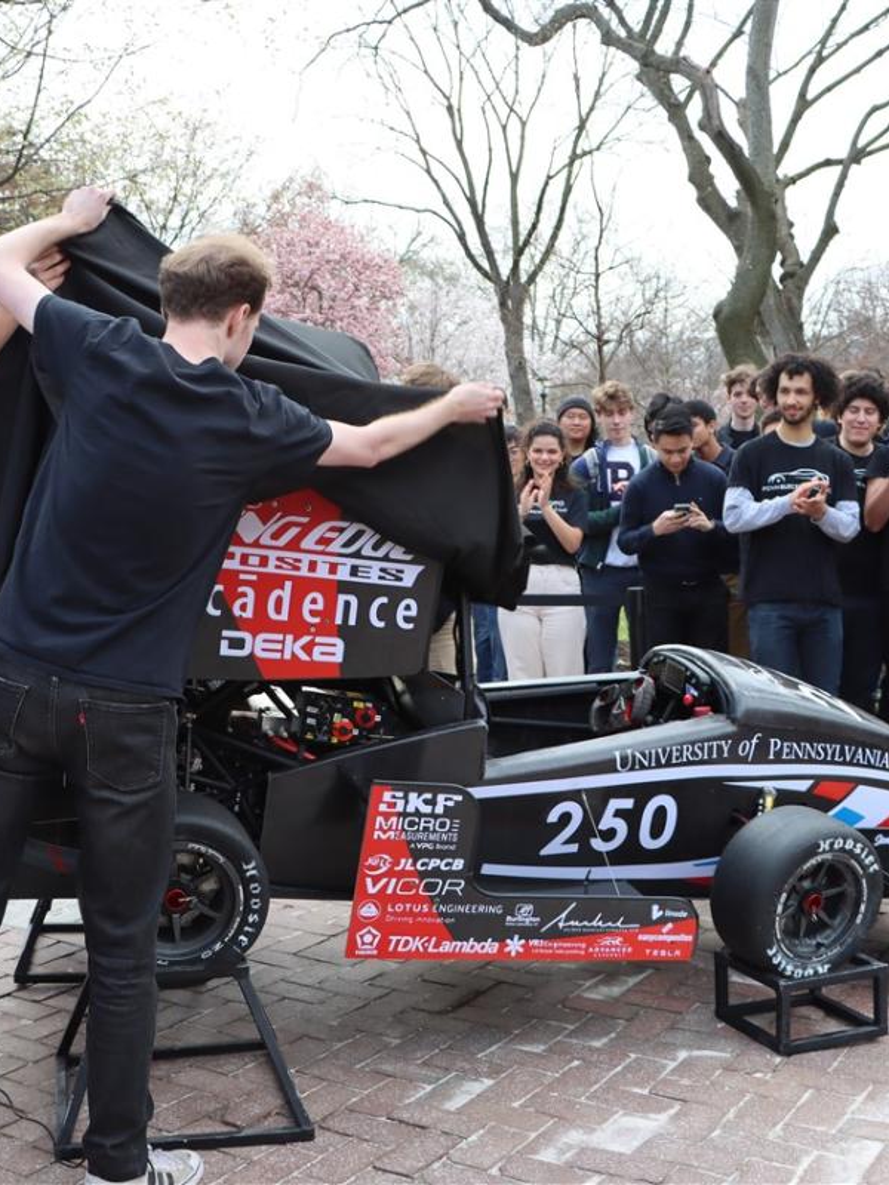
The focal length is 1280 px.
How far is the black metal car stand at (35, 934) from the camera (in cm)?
451.6
